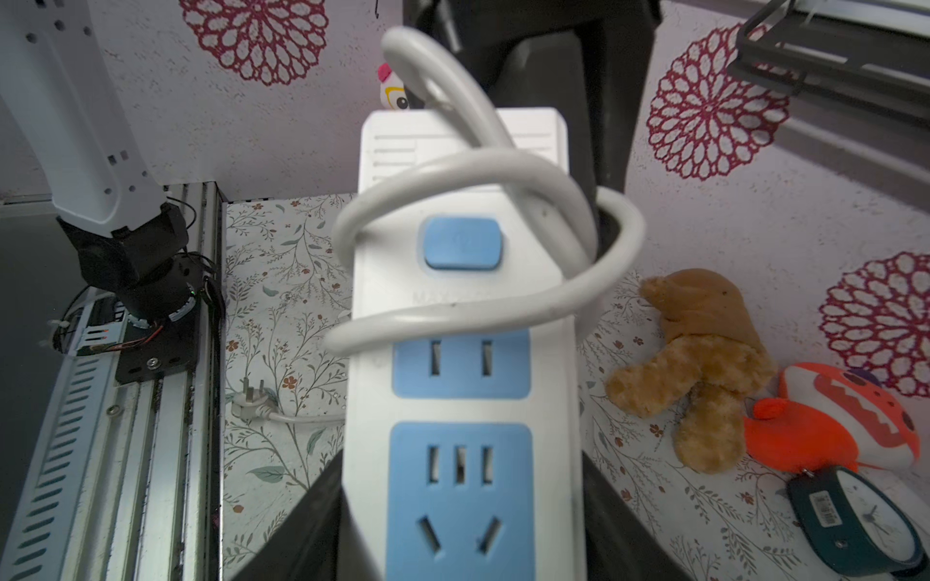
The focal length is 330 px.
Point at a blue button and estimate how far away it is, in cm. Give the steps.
Position in the image: (463, 245)
Edges: (423, 242), (502, 244)
Span in pixels = √((502 - 423)² + (244 - 242)²) = 79 px
Physical span ≈ 1.9 cm
Distance from the camera = focal length × physical span / span in pixels = 330 × 1.9 / 79 = 7.9 cm
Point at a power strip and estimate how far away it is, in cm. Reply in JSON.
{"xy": [463, 452], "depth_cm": 7.2}
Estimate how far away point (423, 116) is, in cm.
8.3
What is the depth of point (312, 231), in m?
0.587
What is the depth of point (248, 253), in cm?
52.4
